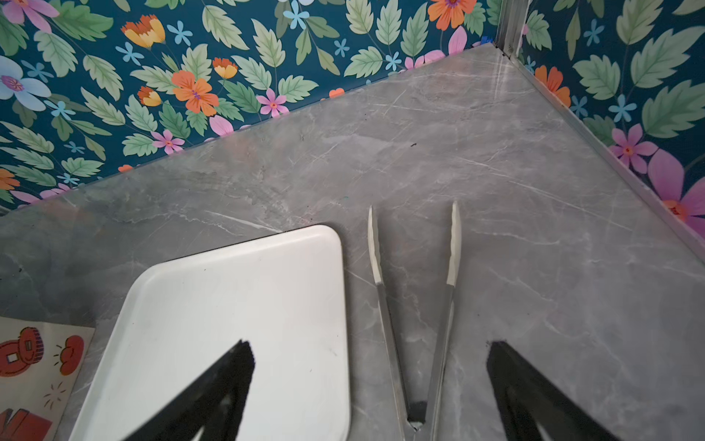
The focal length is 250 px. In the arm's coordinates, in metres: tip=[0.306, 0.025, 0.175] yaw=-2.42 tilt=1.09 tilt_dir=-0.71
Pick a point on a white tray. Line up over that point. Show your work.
White tray: pixel (260, 291)
Going straight down, the gripper lands at: (414, 379)
Offset right in the image ≈ -0.175 m
Offset up in the image ≈ 0.087 m
Image right, in the arm's axes = (cos(yaw), sin(yaw)) = (cos(-2.42), sin(-2.42)) = (-0.751, -0.661)
Image up, in the arm's axes = (-sin(yaw), cos(yaw)) = (0.661, -0.751)
Move = offset right * image right + offset up * image up = -0.175 * (-0.751, -0.661) + 0.087 * (0.661, -0.751) = (0.189, 0.050) m
New position = tip + move = (0.306, 0.025) + (0.189, 0.050) = (0.495, 0.075) m
Distance to move = sqrt(0.189^2 + 0.050^2) = 0.196 m
Lined up before moving (within 0.02 m)? 0.196 >= 0.02, so no
